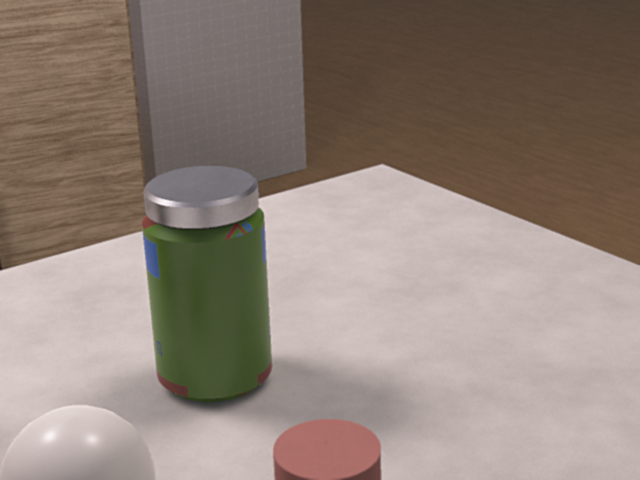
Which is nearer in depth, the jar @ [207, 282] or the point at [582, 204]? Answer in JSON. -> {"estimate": "jar @ [207, 282]"}
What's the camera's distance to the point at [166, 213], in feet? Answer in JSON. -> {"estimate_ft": 1.8}
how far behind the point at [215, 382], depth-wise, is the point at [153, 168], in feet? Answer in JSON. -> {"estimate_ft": 7.2}
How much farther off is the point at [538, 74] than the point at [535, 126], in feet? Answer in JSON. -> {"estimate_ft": 1.8}
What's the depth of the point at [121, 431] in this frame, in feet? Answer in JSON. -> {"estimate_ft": 1.5}
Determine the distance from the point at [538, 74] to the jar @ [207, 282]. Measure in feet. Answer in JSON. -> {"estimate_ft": 11.6}
